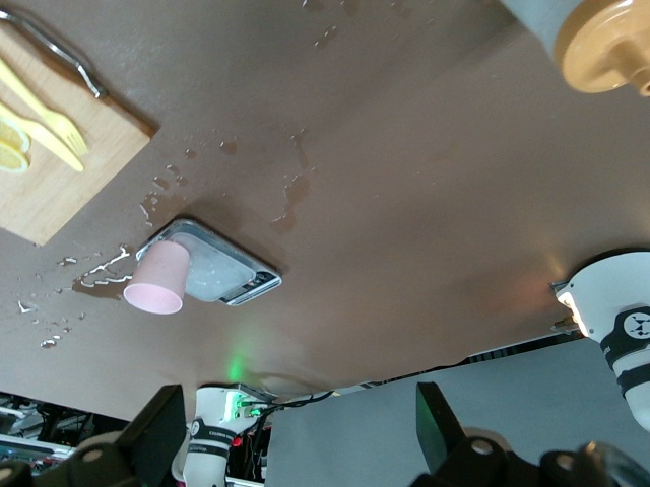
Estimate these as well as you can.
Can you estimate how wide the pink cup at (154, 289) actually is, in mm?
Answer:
67 millimetres.
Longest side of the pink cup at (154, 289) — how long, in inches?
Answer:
4.0 inches.
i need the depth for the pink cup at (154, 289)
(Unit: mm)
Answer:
520 millimetres.
